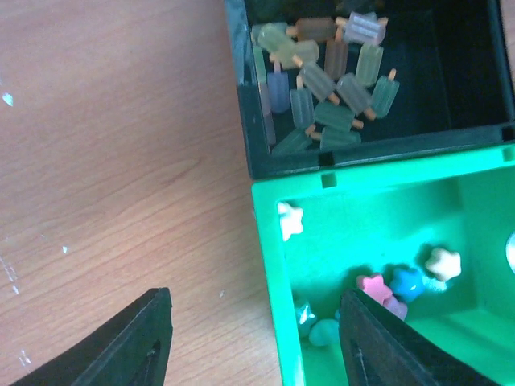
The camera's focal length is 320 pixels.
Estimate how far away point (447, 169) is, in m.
0.145
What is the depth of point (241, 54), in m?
0.137
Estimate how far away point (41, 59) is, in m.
0.208
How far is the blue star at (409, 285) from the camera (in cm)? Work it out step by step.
Real span ≈ 2.2 cm
Edges: (390, 284), (423, 287)
Span in pixels = √((423 − 390)² + (287 − 284)²) = 33 px
Distance from the camera = focal length × real span ÷ span in pixels = 320 × 2.2 ÷ 33 = 21.3 cm
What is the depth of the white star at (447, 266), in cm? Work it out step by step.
Real span ≈ 2.1 cm
Edges: (431, 256), (459, 273)
Span in pixels = √((459 − 431)² + (273 − 256)²) = 33 px
Distance from the camera = focal length × real span ÷ span in pixels = 320 × 2.1 ÷ 33 = 20.4 cm
